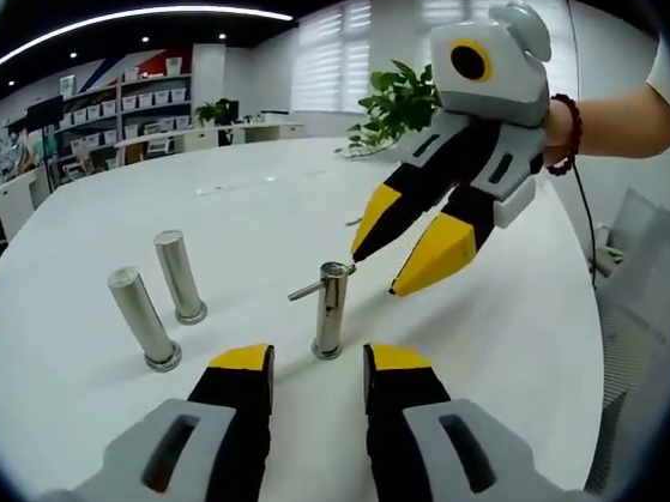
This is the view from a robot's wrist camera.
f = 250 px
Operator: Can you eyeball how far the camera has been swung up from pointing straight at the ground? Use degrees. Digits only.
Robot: 59
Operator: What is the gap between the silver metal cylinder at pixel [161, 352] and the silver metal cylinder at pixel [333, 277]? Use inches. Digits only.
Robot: 3
